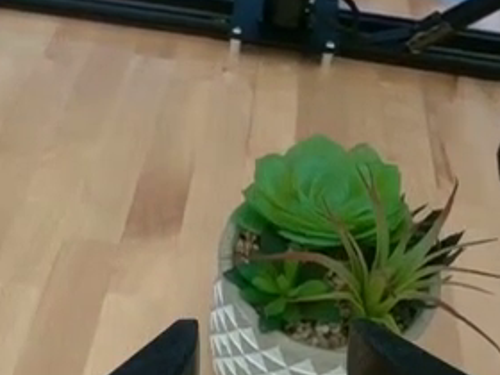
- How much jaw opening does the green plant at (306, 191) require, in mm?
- Around 87 mm.
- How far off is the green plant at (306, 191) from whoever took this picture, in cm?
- Around 32.9 cm.
